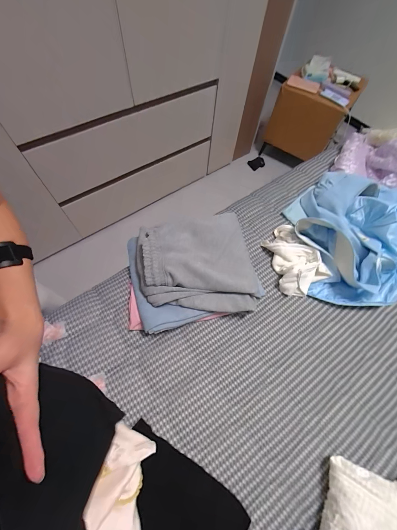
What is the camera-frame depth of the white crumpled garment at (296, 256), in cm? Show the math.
Edge pixels: (274, 229), (308, 290)
True size across the view: about 20.7 cm
Size in the image = sqrt((308 - 274)^2 + (290 - 229)^2) = 70 px
Focal length: about 220 px
Depth = focal length * true size / size in the image = 220 * 20.7 / 70 = 65.1 cm
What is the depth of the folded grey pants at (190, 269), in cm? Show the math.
Edge pixels: (135, 262), (251, 262)
True size across the view: about 30.2 cm
Size in the image = 251 - 135 = 116 px
Depth = focal length * true size / size in the image = 220 * 30.2 / 116 = 57.3 cm
